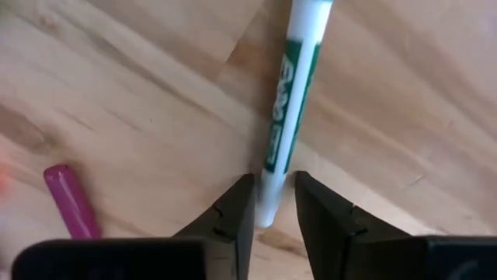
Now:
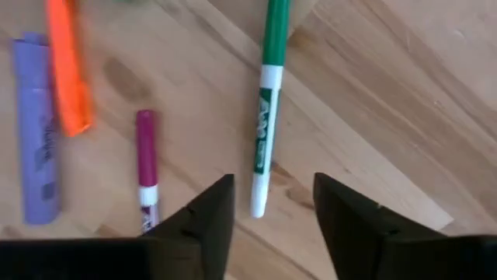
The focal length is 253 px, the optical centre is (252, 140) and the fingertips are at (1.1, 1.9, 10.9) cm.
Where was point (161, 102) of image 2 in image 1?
[77, 150]
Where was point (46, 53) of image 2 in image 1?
out of view
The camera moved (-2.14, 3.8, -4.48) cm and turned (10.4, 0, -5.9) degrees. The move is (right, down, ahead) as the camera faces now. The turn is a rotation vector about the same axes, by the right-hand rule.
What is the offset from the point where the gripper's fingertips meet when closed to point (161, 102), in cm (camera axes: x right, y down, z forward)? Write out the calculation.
In image 1: (77, 150)
Lens distortion: small
Without the rotation = (77, 150) rotated by (-10.4, 0, 5.9) degrees = (71, 178)
Parallax in x = 71 − 161 = -90 px
Pixels from centre = 71 − 252 = -181 px
Depth = (focal length × move right − pixels from centre × move ahead) / parallax = (253 × (-2.14) − (-181) × (-4.48)) / (-90) = (-541.42 − 810.88) / (-90) = -1352.3 / (-90) = 15.0 cm
Right of the camera = (x − centre x) × depth / focal length = (161 − 252) × 15.0 / 253 = -5.4 cm
Down from the camera = (y − centre y) × depth / focal length = (102 − 140) × 15.0 / 253 = -2.3 cm
Offset = (right, down, depth) − fingertips = (-5.4, -2.3, 15.0) − (1.1, 1.9, 10.9) = (-6.5, -4.2, 4.1) cm
Is that point where the fingertips would close? no
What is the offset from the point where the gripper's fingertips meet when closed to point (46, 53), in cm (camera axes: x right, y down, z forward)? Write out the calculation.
In image 1: out of view, so can't triangulate
Depth by eye ≈ 13.6 cm
Right of the camera ≈ -11.3 cm
Down from the camera ≈ -4.7 cm
Offset = (right, down, depth) − fingertips = (-11.3, -4.7, 13.6) − (1.1, 1.9, 10.9) = (-12.4, -6.6, 2.7) cm
Is that point where the fingertips would close? no
